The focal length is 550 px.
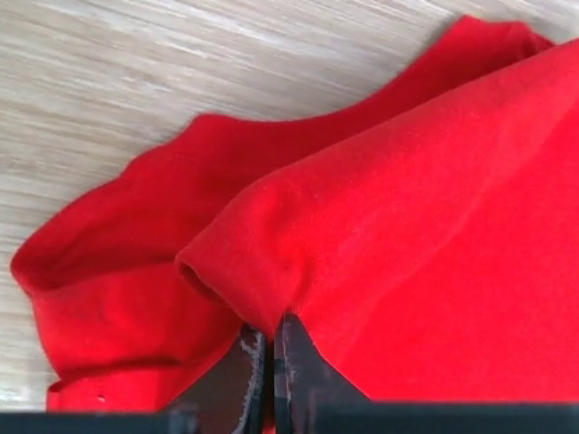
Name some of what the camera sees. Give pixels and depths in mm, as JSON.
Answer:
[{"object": "red t-shirt", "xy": [453, 201], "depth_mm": 232}]

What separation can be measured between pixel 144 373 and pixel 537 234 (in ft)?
0.66

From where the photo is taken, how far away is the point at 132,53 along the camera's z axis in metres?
0.20

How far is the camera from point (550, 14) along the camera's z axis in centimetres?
26.8

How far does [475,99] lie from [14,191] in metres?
0.18

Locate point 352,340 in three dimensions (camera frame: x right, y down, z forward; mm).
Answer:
(29, 56, 245)

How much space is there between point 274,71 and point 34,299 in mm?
127

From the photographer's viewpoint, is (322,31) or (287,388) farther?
(322,31)

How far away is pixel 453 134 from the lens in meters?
0.22

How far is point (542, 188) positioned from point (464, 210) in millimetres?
57

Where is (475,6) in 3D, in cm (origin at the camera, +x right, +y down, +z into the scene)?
(8.4, -9.5, 25.3)

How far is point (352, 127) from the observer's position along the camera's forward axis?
235mm

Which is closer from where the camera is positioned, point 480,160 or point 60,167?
point 60,167

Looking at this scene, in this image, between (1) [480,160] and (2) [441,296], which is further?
(2) [441,296]

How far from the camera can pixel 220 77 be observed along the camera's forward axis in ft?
0.71

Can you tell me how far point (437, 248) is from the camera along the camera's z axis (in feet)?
0.81

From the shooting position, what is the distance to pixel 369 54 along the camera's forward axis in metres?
0.24

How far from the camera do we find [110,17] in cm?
20.1
